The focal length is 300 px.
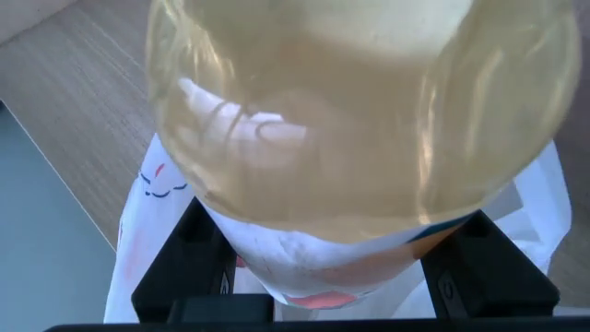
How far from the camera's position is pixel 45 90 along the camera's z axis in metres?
0.326

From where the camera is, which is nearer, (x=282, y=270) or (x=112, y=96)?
(x=282, y=270)

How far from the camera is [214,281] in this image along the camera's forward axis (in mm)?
74

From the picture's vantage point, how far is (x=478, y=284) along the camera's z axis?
66 mm

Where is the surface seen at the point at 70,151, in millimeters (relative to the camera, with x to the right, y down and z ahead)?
(-214, -11, 287)

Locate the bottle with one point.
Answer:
(359, 120)

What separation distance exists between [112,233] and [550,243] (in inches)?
11.65

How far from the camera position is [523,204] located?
0.536 ft

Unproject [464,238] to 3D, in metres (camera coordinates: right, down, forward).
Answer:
(0.044, 0.019, 0.077)

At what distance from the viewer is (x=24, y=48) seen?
36.0 centimetres

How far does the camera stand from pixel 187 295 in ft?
0.221

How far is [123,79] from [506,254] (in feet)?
1.190

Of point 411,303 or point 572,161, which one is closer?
point 411,303

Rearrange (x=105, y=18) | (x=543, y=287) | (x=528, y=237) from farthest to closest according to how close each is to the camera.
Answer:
(x=105, y=18) > (x=528, y=237) > (x=543, y=287)

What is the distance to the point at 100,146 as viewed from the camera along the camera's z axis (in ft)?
0.943

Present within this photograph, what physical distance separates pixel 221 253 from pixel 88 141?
0.279 meters

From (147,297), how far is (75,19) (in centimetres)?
44.8

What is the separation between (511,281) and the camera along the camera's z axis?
66 mm

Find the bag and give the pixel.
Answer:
[158,199]
